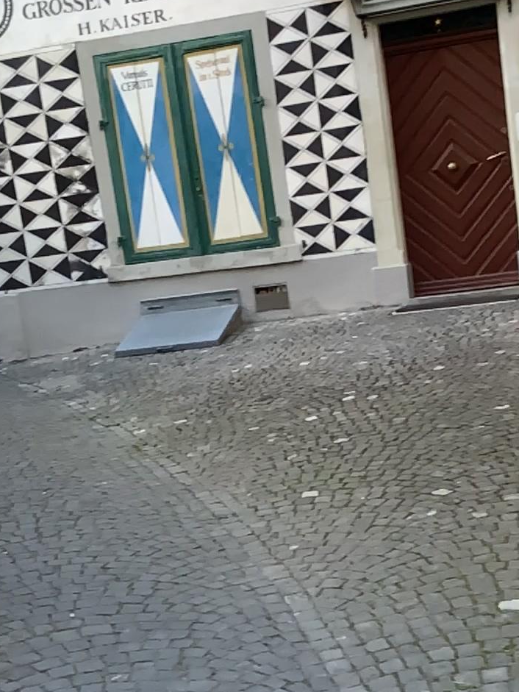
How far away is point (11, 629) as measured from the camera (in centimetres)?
375

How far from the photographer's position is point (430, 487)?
477 cm

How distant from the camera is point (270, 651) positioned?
3423 mm

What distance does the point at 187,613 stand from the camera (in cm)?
380

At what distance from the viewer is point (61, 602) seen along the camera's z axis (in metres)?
3.99

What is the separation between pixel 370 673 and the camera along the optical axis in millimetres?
3190
